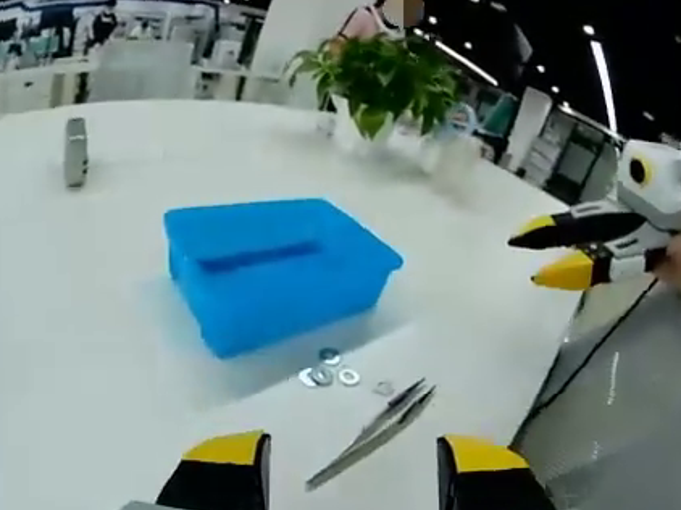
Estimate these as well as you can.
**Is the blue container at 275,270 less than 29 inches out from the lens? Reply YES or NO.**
YES.

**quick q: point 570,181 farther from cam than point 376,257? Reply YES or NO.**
YES.

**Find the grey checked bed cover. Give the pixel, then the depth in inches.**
I don't see the grey checked bed cover anywhere in the frame.

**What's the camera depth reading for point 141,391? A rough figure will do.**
Approximately 7 inches.

